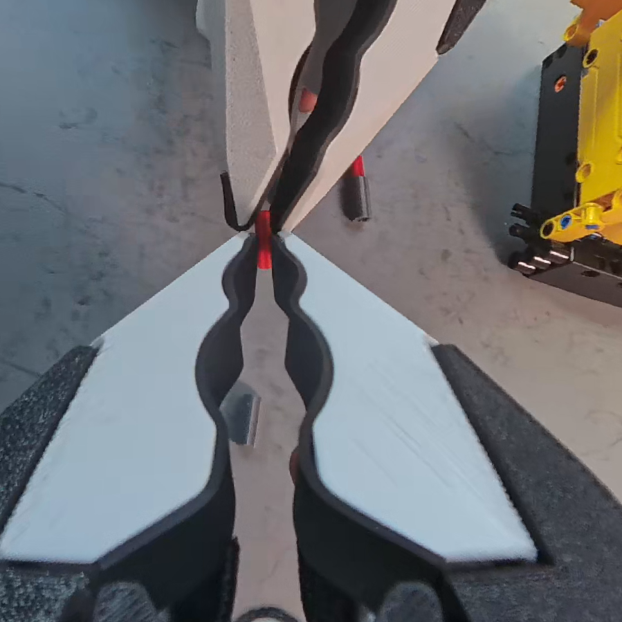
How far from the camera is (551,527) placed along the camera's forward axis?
0.230 ft

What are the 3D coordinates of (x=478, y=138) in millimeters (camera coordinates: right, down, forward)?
(68, -73, 237)

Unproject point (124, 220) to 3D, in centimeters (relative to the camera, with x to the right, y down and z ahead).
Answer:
(-6.2, -3.0, 17.8)

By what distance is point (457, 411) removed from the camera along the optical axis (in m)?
0.085

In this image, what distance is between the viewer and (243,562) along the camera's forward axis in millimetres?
172

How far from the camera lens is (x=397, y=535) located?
0.068 m

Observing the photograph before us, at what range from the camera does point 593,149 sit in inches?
7.92

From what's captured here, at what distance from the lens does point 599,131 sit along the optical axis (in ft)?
0.657

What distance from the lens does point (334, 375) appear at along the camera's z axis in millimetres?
90

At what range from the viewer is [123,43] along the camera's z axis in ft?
0.618

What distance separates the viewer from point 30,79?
0.175m
